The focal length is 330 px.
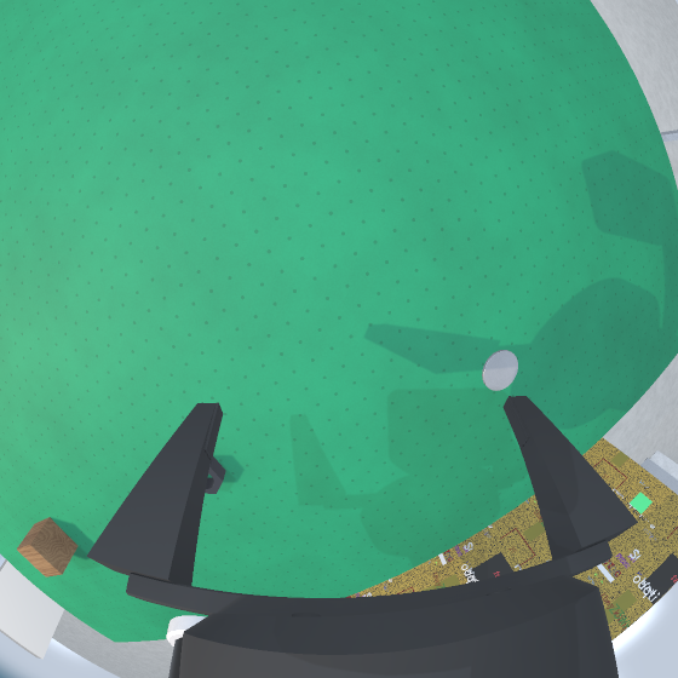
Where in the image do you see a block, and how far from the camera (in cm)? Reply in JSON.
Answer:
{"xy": [47, 547], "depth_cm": 14.8}

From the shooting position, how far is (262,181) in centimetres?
13.2

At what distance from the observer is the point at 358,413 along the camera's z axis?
16.8 cm

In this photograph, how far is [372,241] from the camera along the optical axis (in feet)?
0.478

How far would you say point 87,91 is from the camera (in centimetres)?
10.3

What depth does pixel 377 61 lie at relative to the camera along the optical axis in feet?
0.396

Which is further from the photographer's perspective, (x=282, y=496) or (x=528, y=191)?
(x=282, y=496)

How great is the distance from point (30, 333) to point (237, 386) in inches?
5.23

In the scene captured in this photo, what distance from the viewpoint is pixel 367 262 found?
0.486 feet

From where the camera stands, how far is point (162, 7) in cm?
9.5

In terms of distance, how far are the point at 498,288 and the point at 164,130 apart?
18.4cm

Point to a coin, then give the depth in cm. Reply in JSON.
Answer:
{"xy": [500, 369], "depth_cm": 17.0}

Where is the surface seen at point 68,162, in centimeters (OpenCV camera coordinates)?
(-13.9, -9.1, 11.3)

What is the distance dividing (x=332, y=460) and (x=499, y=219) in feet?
0.513

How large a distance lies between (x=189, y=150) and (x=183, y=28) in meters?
0.076

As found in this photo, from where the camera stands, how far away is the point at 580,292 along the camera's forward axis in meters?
0.167

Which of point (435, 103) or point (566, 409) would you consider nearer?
point (435, 103)

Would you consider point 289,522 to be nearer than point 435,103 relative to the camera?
No

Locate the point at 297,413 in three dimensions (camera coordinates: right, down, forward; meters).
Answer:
(-0.021, 0.038, 0.164)
